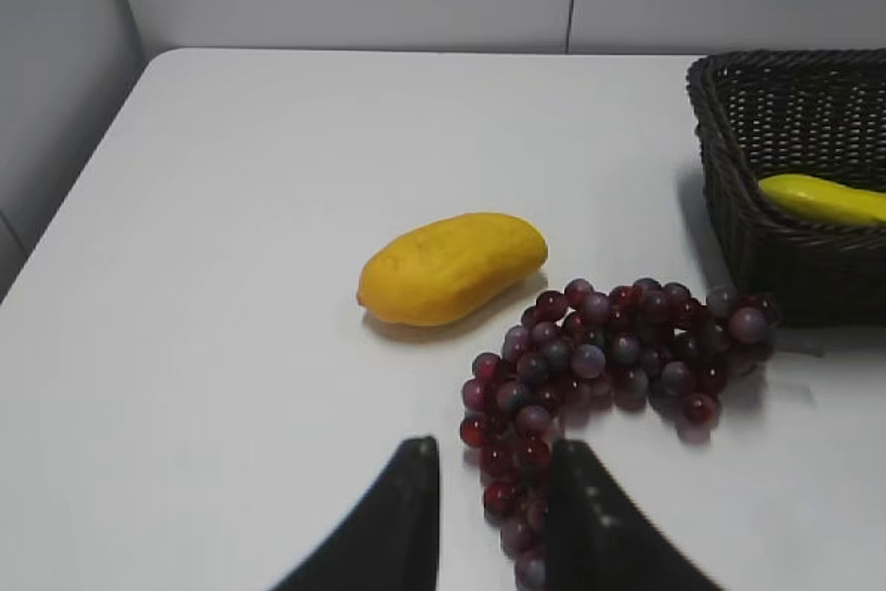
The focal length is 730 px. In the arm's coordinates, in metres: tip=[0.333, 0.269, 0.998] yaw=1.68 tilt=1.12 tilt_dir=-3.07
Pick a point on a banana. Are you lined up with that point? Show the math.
Banana: pixel (856, 200)
Spot straight below the gripper: below the picture
Error right in the picture ≈ 0.252 m
Error up in the picture ≈ 0.317 m
Picture right, in the arm's axes = (cos(yaw), sin(yaw)) = (cos(1.68), sin(1.68)) = (-0.109, 0.994)
Picture up, in the arm's axes = (-sin(yaw), cos(yaw)) = (-0.994, -0.109)
Move = error right × picture right + error up × picture up = 0.252 × (-0.109, 0.994) + 0.317 × (-0.994, -0.109) = (-0.343, 0.216) m
Target = tip + move = (0.333, 0.269) + (-0.343, 0.216) = (-0.010, 0.485) m
Distance to move = √((-0.343)² + 0.216²) = 0.405 m
Lined up (within 0.02 m)? 0.405 ≥ 0.02, so no
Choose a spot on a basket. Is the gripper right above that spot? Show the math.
Basket: pixel (834, 270)
Spot straight below the gripper: below the picture
Error right in the picture ≈ 0.204 m
Error up in the picture ≈ 0.234 m
Picture right, in the arm's axes = (cos(yaw), sin(yaw)) = (cos(1.68), sin(1.68)) = (-0.109, 0.994)
Picture up, in the arm's axes = (-sin(yaw), cos(yaw)) = (-0.994, -0.109)
Move = error right × picture right + error up × picture up = 0.204 × (-0.109, 0.994) + 0.234 × (-0.994, -0.109) = (-0.255, 0.177) m
Target = tip + move = (0.333, 0.269) + (-0.255, 0.177) = (0.078, 0.446) m
Distance to move = √((-0.255)² + 0.177²) = 0.310 m
Lined up (within 0.02 m)? 0.310 ≥ 0.02, so no
